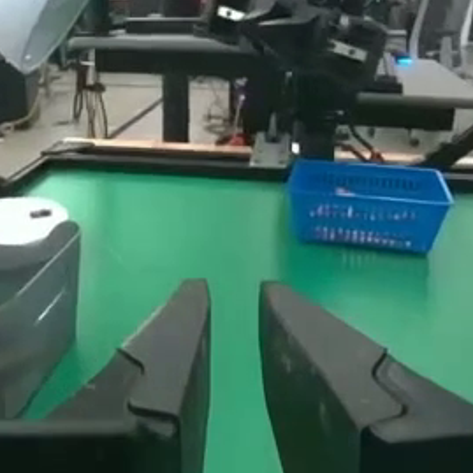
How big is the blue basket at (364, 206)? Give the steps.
Actual span: about 14.0 cm
Edge pixels: (291, 197), (445, 213)
Span in the image = sqrt((445 - 291)^2 + (213 - 197)^2) = 155 px
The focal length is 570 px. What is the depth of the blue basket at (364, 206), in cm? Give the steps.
Distance = focal length * actual span / span in the image = 570 * 14.0 / 155 = 51.5 cm
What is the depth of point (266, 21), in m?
0.55
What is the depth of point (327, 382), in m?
0.07
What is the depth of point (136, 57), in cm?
111.4
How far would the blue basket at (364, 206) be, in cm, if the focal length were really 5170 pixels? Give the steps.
Distance = focal length * actual span / span in the image = 5170 * 14.0 / 155 = 467.0 cm
